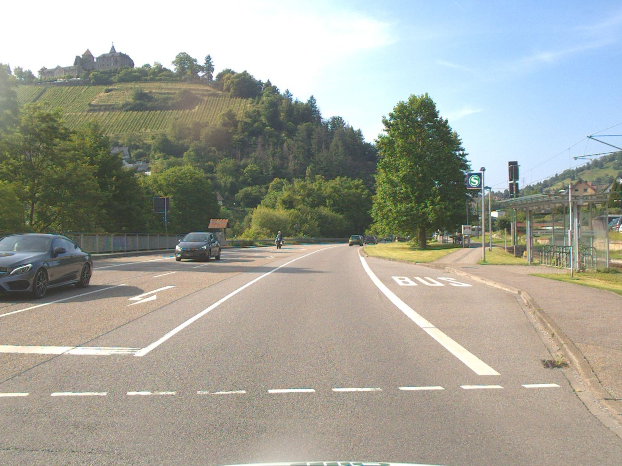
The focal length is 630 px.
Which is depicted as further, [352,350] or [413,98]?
[413,98]

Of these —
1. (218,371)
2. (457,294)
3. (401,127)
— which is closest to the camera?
(218,371)

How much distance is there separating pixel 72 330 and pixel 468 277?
1624 centimetres

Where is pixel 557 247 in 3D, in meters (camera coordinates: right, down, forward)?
(10.72, 0.61, 27.41)

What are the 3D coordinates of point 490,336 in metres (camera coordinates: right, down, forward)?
(2.75, 1.51, 9.67)

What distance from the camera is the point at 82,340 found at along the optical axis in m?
8.91

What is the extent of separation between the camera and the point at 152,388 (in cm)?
625

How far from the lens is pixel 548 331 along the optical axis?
10.2m

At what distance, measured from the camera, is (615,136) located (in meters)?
36.9

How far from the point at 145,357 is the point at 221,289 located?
9.70 m

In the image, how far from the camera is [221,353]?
810cm

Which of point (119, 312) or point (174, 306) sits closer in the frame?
point (119, 312)

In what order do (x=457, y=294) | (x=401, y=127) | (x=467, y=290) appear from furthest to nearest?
(x=401, y=127) > (x=467, y=290) > (x=457, y=294)

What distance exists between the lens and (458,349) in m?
8.64

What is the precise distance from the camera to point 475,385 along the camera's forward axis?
21.5ft

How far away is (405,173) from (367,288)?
148ft

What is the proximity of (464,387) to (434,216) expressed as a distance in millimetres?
54759

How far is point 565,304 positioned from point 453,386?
831 centimetres

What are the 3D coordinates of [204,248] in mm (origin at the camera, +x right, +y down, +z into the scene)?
(-5640, 786, 33296)

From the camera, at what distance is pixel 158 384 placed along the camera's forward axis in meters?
6.37

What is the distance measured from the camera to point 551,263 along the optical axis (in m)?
28.1

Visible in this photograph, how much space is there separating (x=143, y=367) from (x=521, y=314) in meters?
8.05
